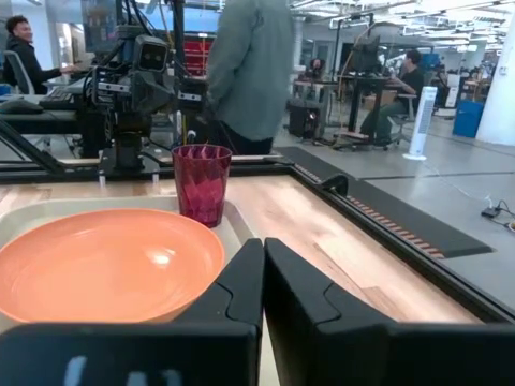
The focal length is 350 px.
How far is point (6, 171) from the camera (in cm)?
67.5
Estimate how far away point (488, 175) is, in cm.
343.2
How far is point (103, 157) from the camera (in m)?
0.711
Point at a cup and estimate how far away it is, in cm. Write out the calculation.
Position in the image: (200, 160)
Opposite edges: (176, 186), (225, 186)
Apparent span = 225 - 176 = 49 px
Actual span: about 7.3 cm
Distance = focal length * actual span / apparent span = 350 * 7.3 / 49 = 52.1 cm
